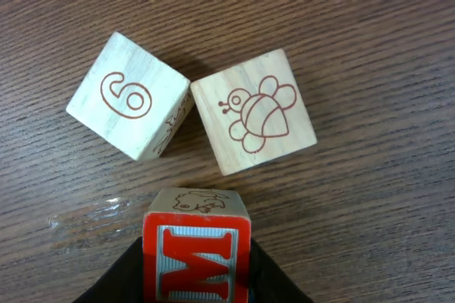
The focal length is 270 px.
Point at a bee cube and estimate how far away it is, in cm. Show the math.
Position in the image: (254, 111)
Opposite edges: (235, 65), (271, 160)
Apparent size = √((271 - 235)² + (160 - 65)²) = 102 px
Real size ≈ 3.0 cm
Depth = focal length · real size / apparent size = 270 · 3.0 / 102 = 7.9 cm
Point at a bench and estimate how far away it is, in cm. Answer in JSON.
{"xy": [5, 252], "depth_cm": 12.4}
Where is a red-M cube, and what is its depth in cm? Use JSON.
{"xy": [198, 240], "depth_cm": 7.7}
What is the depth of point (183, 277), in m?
0.08
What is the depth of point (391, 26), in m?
0.10
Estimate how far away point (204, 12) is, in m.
0.11
